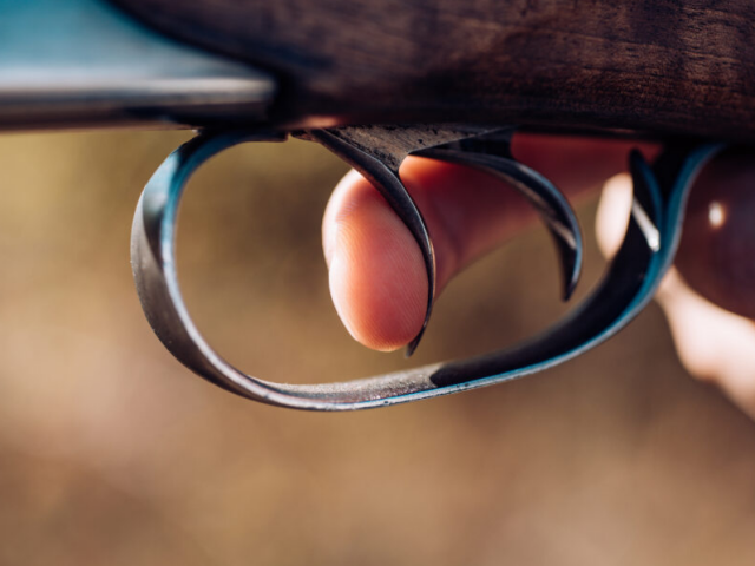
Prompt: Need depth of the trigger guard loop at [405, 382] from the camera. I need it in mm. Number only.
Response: 123

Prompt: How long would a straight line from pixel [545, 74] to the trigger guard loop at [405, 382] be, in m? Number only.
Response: 0.043

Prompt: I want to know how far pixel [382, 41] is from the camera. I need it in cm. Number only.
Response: 9.8

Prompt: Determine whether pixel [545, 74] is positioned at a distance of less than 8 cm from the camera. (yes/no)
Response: No

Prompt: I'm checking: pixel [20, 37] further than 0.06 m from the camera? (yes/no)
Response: Yes

